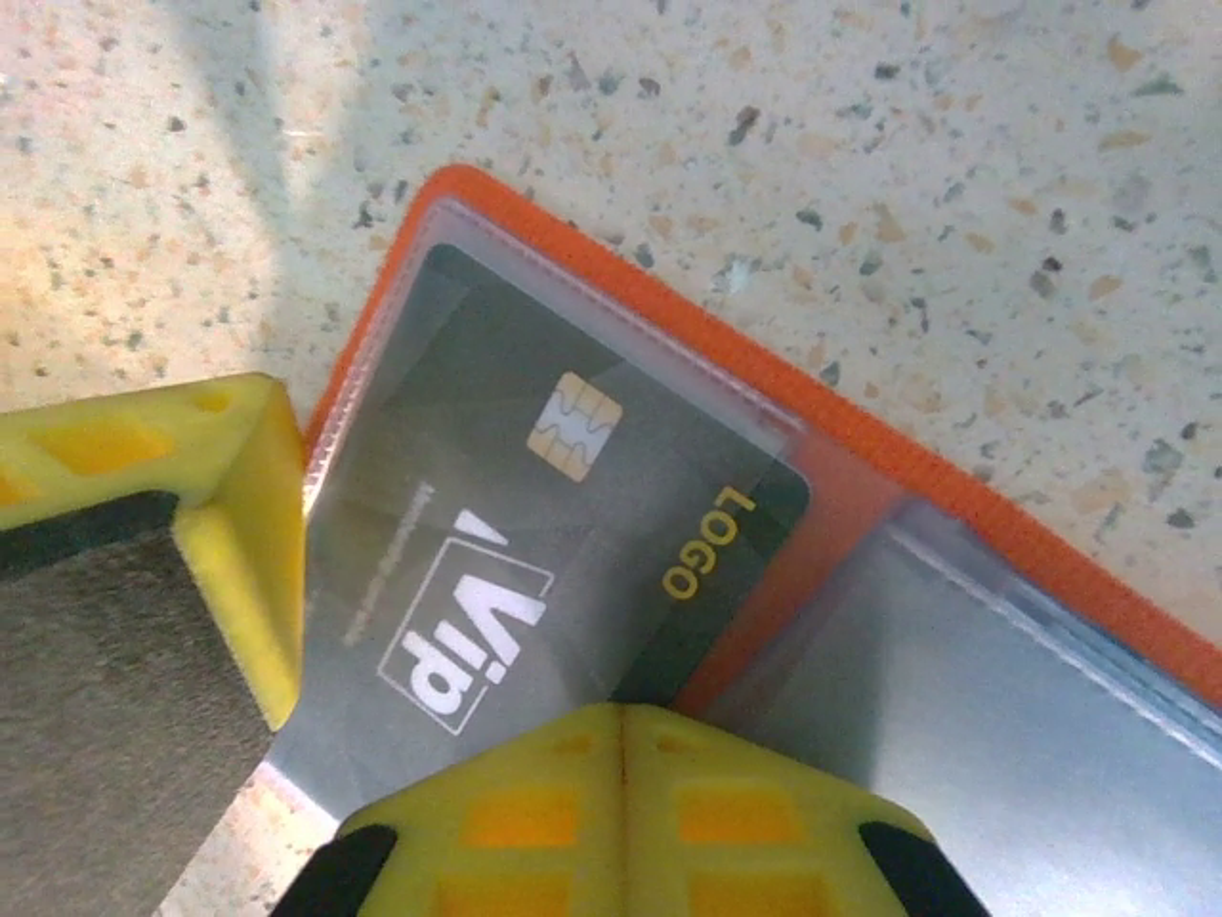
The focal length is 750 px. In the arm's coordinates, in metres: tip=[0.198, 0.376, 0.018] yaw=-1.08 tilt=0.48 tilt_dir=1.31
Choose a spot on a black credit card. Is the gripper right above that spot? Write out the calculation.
Black credit card: pixel (541, 533)
Going straight down, the gripper lands at: (642, 721)
Gap right in the picture: about -0.014 m
Gap up in the picture: about 0.025 m
Picture right, in the arm's axes = (cos(yaw), sin(yaw)) = (cos(-1.08), sin(-1.08)) = (0.471, -0.882)
Picture up, in the arm's axes = (-sin(yaw), cos(yaw)) = (0.882, 0.471)
Move = gap right * picture right + gap up * picture up = -0.014 * (0.471, -0.882) + 0.025 * (0.882, 0.471) = (0.015, 0.024) m
Target = tip + move = (0.198, 0.376) + (0.015, 0.024) = (0.213, 0.400) m
Length of the move = sqrt(0.015^2 + 0.024^2) = 0.028 m
Lined up (within 0.02 m)? 0.028 >= 0.02, so no
